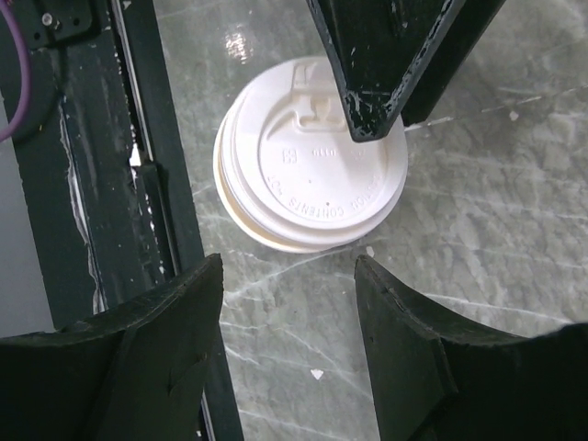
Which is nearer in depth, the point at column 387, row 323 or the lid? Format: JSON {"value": "point at column 387, row 323"}
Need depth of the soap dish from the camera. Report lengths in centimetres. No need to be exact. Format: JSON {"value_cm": null}
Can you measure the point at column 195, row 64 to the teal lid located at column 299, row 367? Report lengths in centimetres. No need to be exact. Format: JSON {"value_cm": null}
